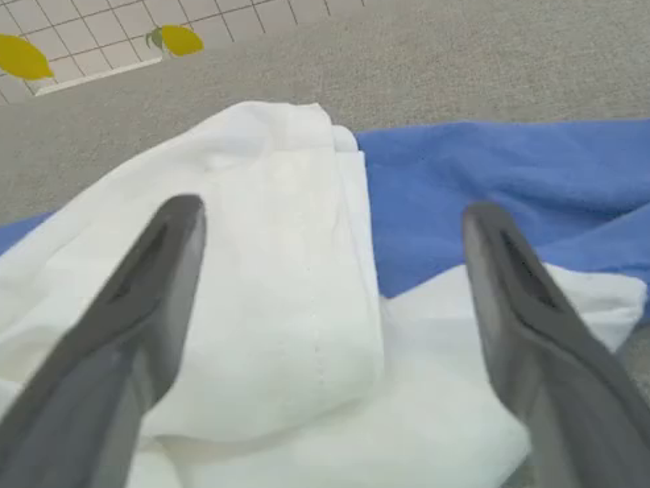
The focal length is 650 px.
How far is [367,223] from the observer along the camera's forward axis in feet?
0.548

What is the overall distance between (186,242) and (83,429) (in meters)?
0.032

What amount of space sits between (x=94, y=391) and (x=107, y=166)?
23.8 cm

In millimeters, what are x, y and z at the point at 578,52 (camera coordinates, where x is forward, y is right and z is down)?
(252, 101, -76)

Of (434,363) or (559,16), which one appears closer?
(434,363)

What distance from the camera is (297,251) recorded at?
16.0cm

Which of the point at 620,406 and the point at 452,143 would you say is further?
the point at 452,143

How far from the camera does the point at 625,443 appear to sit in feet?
0.226

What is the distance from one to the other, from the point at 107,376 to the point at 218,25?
0.869m

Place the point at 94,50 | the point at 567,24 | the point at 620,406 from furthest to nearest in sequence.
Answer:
the point at 94,50 → the point at 567,24 → the point at 620,406

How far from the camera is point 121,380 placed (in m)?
0.076

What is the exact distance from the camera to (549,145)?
0.192 m

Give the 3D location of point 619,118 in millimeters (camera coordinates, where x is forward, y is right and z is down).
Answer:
(214, 98, -42)

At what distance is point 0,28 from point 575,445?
3.343 feet

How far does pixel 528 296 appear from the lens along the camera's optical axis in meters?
0.085

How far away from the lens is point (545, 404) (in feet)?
0.254

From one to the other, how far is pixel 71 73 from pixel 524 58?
33.10 inches

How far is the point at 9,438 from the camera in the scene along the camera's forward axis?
0.219ft

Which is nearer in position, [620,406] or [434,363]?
[620,406]

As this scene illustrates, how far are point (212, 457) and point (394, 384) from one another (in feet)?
0.141

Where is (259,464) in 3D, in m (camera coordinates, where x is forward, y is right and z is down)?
(0.145, -0.014, 0.047)

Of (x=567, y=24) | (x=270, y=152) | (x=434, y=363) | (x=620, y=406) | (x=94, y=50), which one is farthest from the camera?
(x=94, y=50)

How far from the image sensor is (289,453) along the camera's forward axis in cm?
14.5
